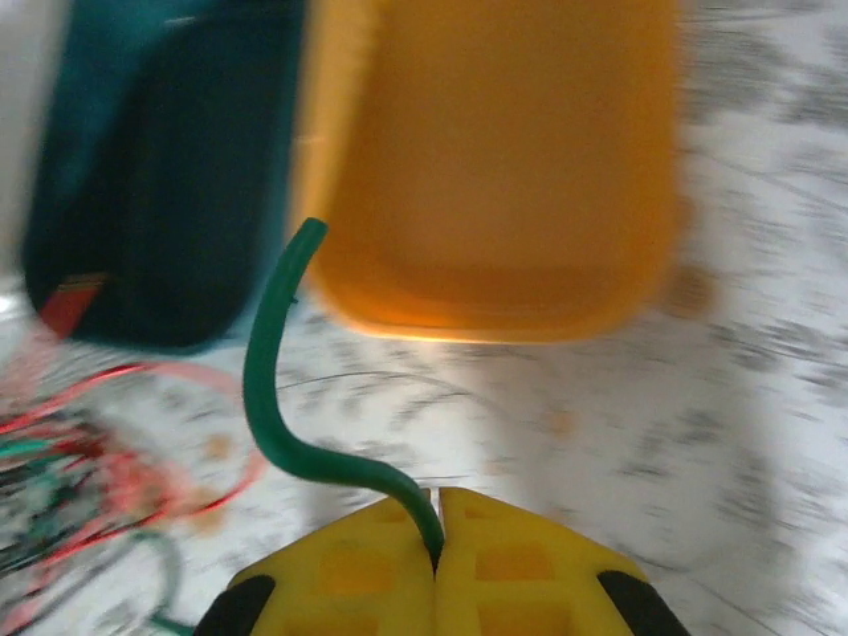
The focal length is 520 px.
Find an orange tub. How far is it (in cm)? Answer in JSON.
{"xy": [484, 158], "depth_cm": 28.4}
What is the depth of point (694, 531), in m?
0.237
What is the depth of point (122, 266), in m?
0.337
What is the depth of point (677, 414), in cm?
24.5
